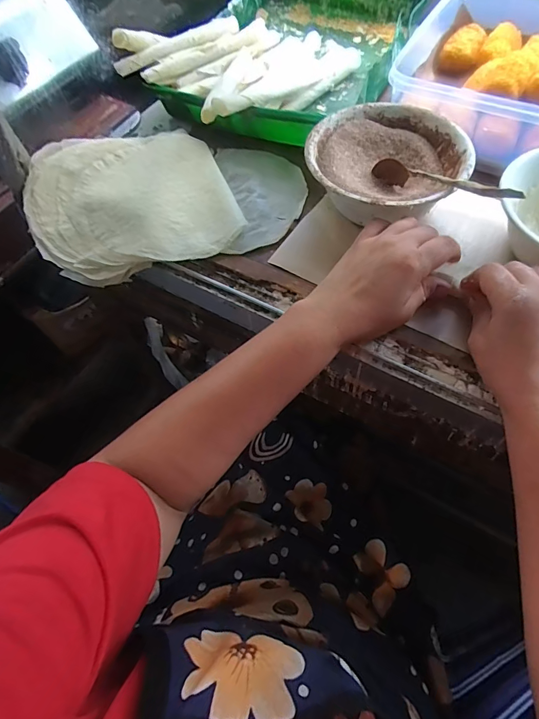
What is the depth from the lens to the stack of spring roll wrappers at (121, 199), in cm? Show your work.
Opposite edges: (23, 210), (241, 210)
Actual size parallel to the image plane ≈ 22.9 cm
Apparent size = 241 - 23 = 218 px
Focal length ≈ 400 px
Depth = focal length × actual size / apparent size = 400 × 22.9 / 218 = 42.0 cm
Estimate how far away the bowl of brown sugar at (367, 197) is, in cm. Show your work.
Opposite edges: (304, 157), (476, 157)
Actual size parallel to the image plane ≈ 17.2 cm
Apparent size = 476 - 304 = 172 px
Depth = focal length × actual size / apparent size = 400 × 17.2 / 172 = 40.0 cm
